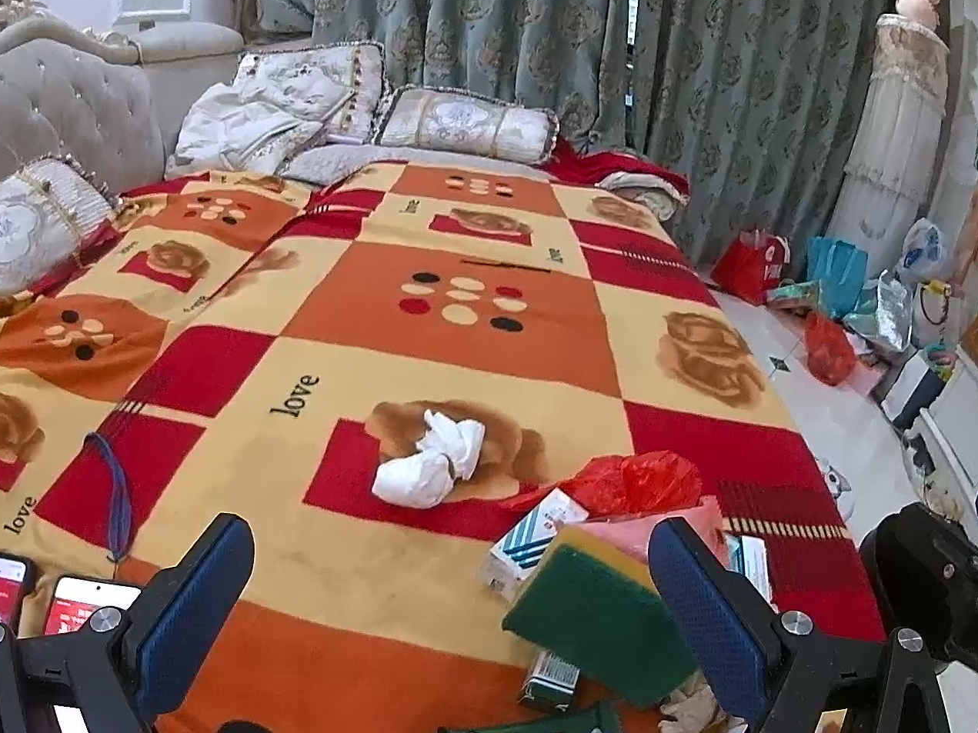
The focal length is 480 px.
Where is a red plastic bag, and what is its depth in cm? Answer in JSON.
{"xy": [832, 357], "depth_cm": 144.2}
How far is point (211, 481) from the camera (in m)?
0.30
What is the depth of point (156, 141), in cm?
116.8
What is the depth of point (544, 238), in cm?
72.2
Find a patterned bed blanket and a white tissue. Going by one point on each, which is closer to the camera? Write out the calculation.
Patterned bed blanket: pixel (258, 339), depth ≈ 43.6 cm
White tissue: pixel (459, 440), depth ≈ 32.0 cm
Depths: 32.0 < 43.6
Closer to the camera: white tissue
